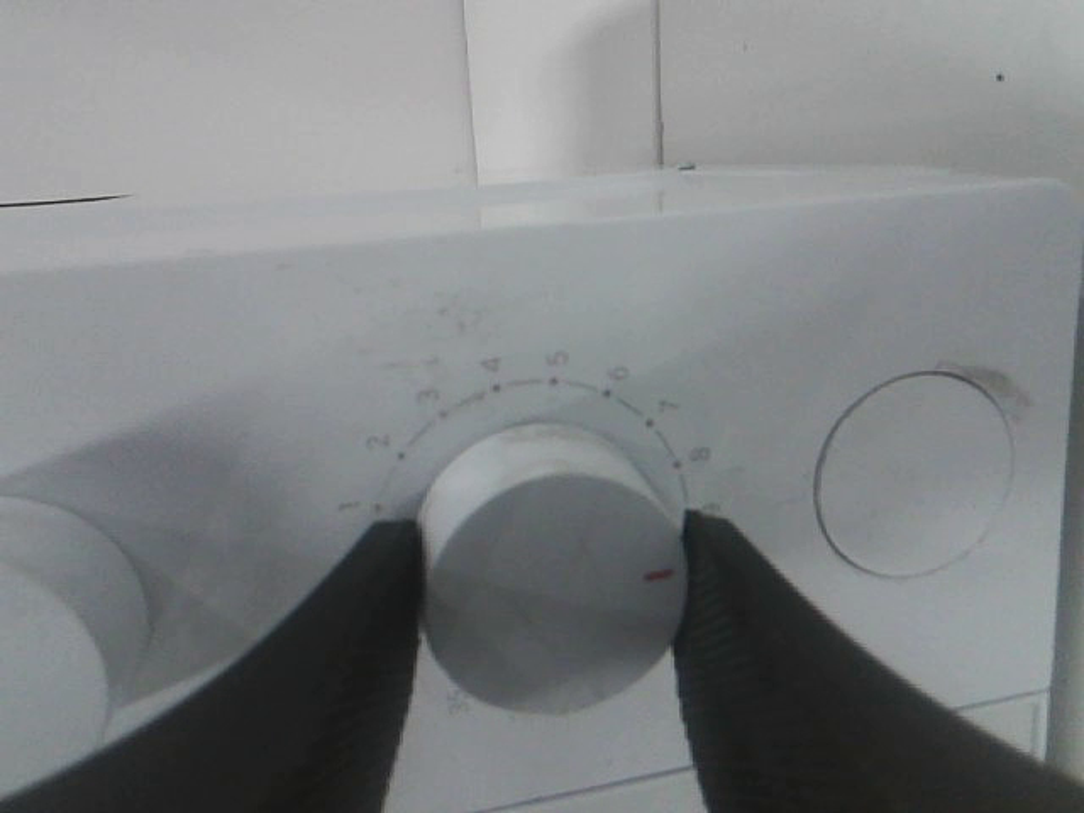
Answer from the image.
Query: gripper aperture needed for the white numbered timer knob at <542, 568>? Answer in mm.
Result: Roughly 34 mm
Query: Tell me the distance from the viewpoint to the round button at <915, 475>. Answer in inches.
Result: Roughly 5.4 in
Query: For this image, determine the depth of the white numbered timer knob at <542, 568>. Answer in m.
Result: Roughly 0.109 m
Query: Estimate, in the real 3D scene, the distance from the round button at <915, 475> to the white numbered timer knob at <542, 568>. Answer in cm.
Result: Roughly 6.6 cm
